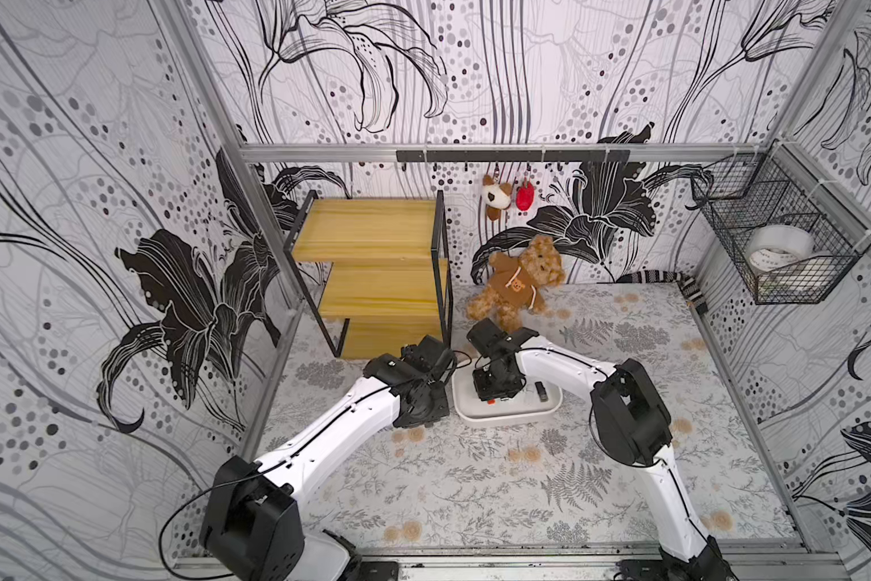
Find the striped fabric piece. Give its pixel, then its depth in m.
(688, 283), 1.234 m
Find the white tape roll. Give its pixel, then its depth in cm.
(775, 245), 73.5 cm
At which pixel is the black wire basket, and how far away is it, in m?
(791, 238), 0.739 m
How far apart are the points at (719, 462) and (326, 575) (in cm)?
78.8
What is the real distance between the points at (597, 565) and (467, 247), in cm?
82.1
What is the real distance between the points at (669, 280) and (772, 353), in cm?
35.3
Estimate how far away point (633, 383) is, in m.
0.592
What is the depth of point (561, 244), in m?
1.166
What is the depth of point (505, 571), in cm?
77.2
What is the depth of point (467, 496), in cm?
85.7
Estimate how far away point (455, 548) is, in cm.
81.0
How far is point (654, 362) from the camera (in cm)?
107.0
